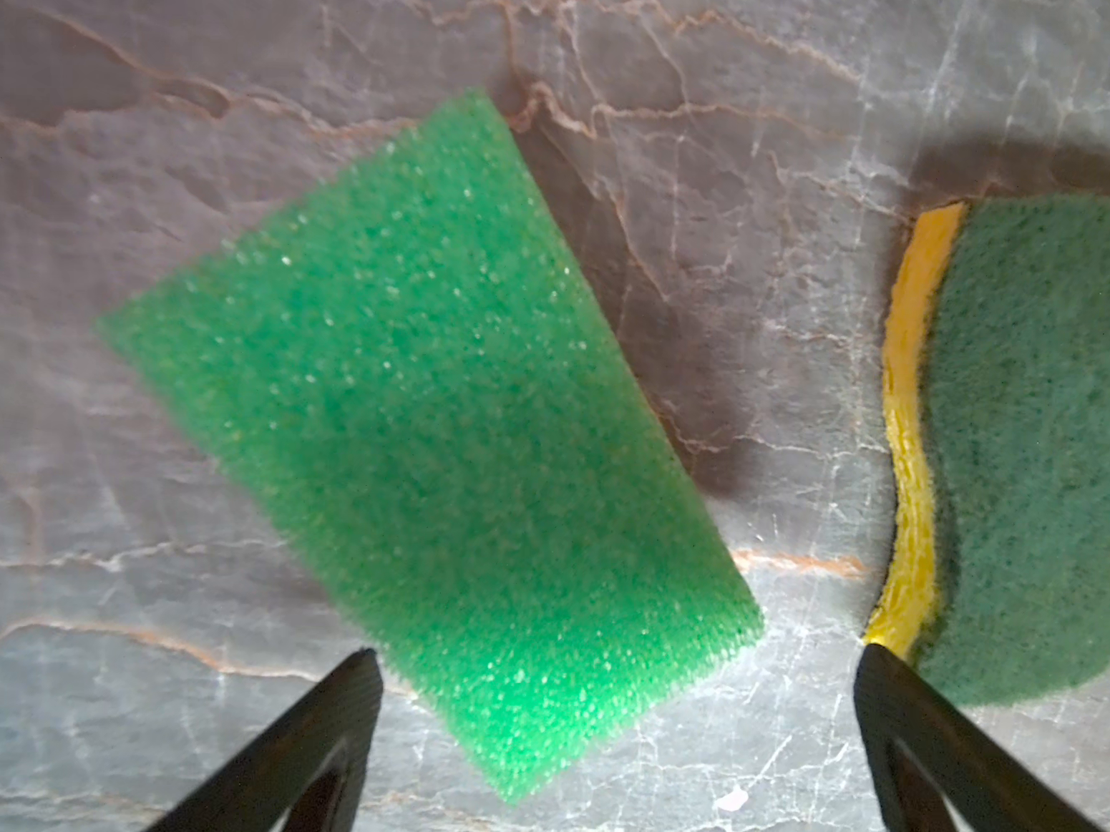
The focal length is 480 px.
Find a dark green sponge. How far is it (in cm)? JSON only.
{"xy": [1050, 450], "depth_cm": 10.5}
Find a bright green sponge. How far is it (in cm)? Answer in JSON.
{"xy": [426, 433], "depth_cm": 8.5}
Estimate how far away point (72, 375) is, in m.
0.090
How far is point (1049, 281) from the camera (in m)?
0.097
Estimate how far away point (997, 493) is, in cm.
10.6
